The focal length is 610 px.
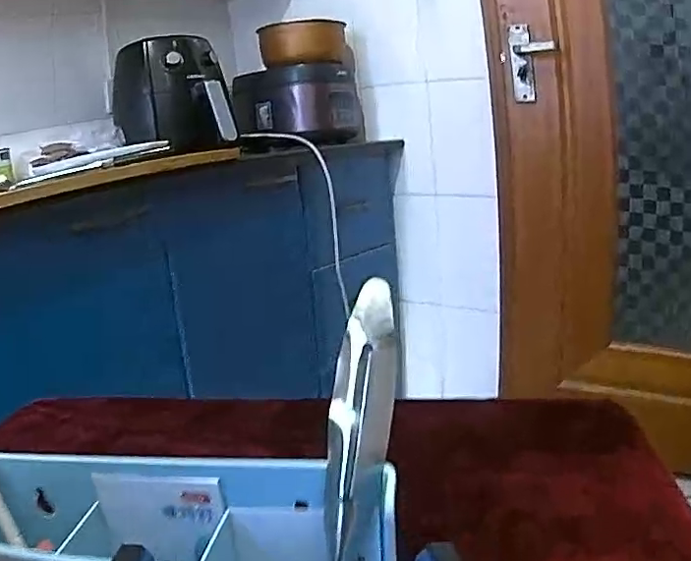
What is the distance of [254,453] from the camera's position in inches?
16.47

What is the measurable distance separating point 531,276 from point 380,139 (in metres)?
0.54

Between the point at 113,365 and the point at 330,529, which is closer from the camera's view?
the point at 330,529

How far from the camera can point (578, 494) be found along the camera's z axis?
1.118 ft

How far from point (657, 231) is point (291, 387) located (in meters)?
0.88

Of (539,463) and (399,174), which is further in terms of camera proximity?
(399,174)

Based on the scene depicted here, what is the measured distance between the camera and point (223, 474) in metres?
0.22

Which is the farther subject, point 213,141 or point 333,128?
point 333,128

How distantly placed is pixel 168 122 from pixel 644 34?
3.341ft

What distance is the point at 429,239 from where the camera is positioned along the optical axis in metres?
1.59

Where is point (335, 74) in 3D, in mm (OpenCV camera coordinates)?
(-15, -511, 1426)

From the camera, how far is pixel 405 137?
1547 mm

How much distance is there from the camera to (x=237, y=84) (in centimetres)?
146.2

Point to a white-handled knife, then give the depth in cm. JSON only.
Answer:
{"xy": [360, 411], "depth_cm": 20.8}

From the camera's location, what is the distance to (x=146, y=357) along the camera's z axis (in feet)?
3.12

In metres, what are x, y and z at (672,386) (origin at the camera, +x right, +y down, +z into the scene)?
(0.762, 0.207, 1.237)

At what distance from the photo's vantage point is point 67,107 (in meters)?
1.30

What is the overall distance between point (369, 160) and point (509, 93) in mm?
390
